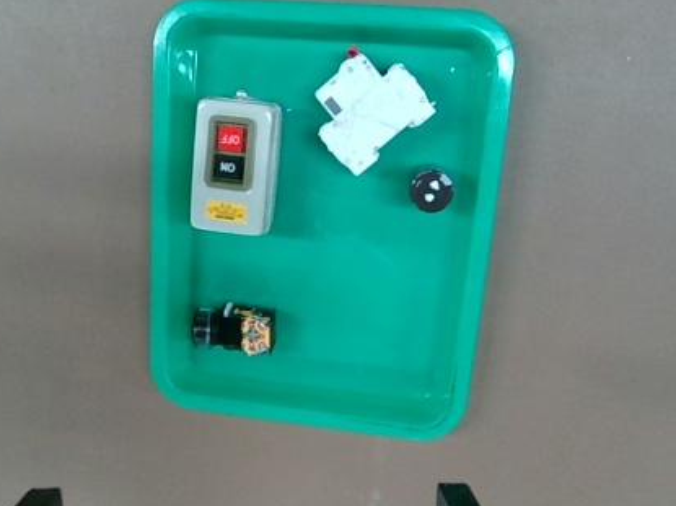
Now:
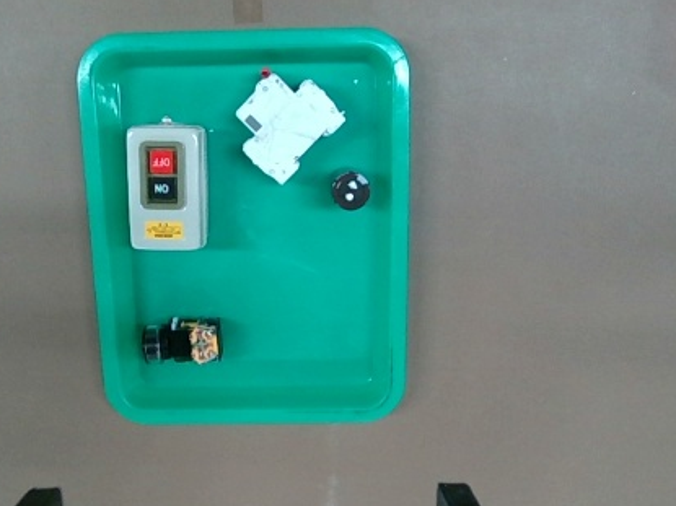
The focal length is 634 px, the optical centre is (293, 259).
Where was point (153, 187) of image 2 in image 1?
[219, 165]
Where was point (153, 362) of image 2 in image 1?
[202, 346]
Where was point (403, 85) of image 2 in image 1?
[505, 79]
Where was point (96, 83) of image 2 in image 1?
[173, 48]
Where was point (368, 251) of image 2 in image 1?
[444, 257]
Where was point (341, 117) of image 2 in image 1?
[430, 108]
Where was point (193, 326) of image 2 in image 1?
[246, 314]
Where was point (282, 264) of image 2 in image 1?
[348, 260]
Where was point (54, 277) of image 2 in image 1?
[112, 245]
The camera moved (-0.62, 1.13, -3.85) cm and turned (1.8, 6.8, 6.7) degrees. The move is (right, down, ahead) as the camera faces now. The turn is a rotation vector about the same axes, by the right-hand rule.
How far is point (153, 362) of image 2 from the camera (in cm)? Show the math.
Match in image 1: (202, 346)
Lens distortion: small
With the camera's turn undone = (202, 346) rotated by (-1.8, -6.8, -6.7) degrees = (135, 383)
Shift in y = 383 - 362 = 21 px
Pixels from centre = 383 - 259 = 124 px
Depth = (focal length * move down - pixels from centre * move ahead) / shift = (634 * 1.13 - 124 * (-3.85)) / 21 = (716.42 - (-477.4)) / 21 = 1193.82 / 21 = 56.8 cm
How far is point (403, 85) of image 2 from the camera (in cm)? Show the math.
Match in image 1: (505, 79)
Lens distortion: small
With the camera's turn undone = (505, 79) rotated by (-1.8, -6.8, -6.7) degrees = (403, 87)
Shift in y = 87 - 85 = 2 px, too small to triangulate
Estimated depth ≈ 49.4 cm
